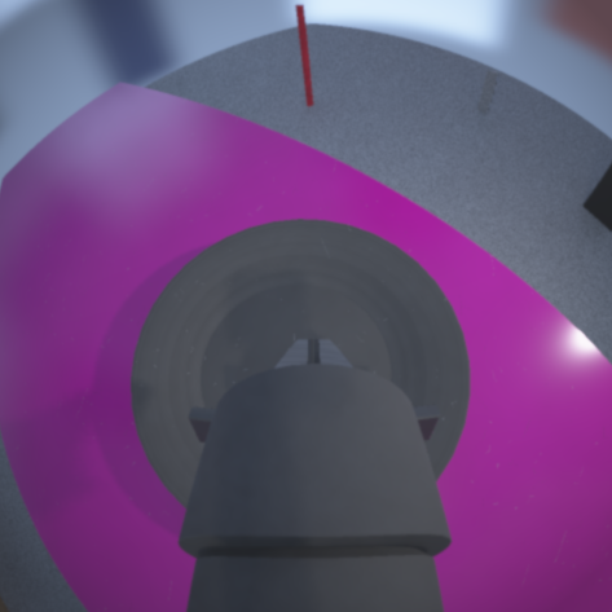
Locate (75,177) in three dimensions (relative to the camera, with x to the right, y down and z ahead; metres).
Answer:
(-0.415, -0.224, 0.373)

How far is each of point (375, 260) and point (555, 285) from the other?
149.7 cm

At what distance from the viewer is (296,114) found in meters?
1.863

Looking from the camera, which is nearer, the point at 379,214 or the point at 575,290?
the point at 379,214

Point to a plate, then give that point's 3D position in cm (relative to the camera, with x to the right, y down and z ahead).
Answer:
(280, 306), at (-2.0, 0.0, 22.3)

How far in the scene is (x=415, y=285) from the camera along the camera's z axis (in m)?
0.202

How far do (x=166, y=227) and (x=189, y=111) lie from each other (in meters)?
0.289

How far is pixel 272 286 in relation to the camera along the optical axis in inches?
9.06

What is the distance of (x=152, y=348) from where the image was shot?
200 mm

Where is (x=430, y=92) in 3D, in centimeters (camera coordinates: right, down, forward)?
(111.9, -190.8, 196.2)

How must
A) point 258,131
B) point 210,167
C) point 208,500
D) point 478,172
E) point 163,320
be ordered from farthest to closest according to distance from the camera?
point 478,172, point 258,131, point 210,167, point 163,320, point 208,500

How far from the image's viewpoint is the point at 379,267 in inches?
8.48

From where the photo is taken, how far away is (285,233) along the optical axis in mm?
232

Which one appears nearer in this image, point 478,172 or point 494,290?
point 494,290

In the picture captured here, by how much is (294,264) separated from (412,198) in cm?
139.3

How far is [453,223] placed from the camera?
130.1 cm

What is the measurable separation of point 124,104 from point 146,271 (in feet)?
1.982

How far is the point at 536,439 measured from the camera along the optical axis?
15.8 cm
